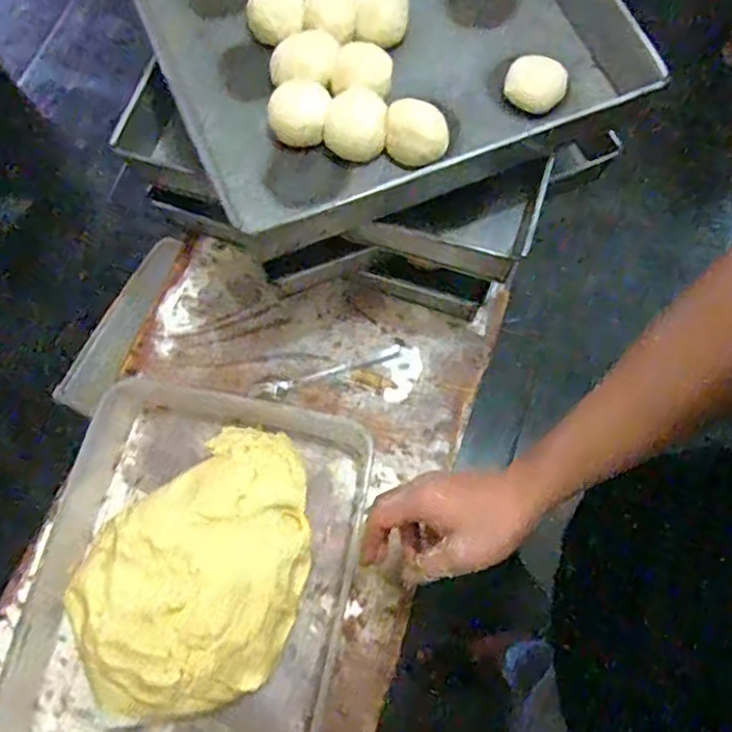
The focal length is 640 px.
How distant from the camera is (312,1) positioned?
2.104 ft

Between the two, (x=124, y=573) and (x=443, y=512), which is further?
(x=124, y=573)

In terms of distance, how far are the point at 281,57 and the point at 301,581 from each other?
1.684ft

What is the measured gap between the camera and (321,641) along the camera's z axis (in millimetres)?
656

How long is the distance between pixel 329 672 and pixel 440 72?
616 millimetres

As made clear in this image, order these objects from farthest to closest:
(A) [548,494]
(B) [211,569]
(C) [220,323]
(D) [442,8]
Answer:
(C) [220,323] > (D) [442,8] > (B) [211,569] > (A) [548,494]

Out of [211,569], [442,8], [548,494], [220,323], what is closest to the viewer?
[548,494]

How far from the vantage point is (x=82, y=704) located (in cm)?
64.5

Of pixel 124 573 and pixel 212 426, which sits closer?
pixel 124 573

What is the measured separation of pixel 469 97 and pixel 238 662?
58.4 cm

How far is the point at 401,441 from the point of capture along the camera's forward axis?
0.726m

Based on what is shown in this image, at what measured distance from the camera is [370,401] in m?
0.739

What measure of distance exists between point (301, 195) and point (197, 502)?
12.13 inches

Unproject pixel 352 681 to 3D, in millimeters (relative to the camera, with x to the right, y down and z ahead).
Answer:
(-13, 312, 645)

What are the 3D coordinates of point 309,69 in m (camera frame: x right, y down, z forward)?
(-0.054, -0.286, 0.615)

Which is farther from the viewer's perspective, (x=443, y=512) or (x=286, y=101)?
(x=286, y=101)

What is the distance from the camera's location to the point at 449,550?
18.82 inches

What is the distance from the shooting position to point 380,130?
593 millimetres

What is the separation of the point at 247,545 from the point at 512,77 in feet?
1.712

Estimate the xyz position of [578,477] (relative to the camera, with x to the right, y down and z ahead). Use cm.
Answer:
(15.6, 8.1, 46.8)

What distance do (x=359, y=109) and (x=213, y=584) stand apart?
45.5 cm

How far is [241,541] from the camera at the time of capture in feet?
1.985

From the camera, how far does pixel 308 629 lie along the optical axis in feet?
2.159
